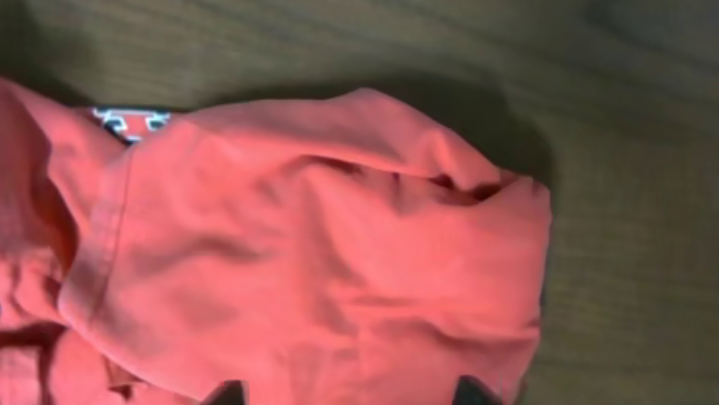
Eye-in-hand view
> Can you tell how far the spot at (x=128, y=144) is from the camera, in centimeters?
28.8 cm.
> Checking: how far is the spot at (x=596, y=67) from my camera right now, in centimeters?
30.2 cm.
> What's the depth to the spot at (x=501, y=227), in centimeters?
24.7 cm.
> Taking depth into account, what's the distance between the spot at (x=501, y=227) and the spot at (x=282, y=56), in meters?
0.160 m.
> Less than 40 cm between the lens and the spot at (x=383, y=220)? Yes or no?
Yes.
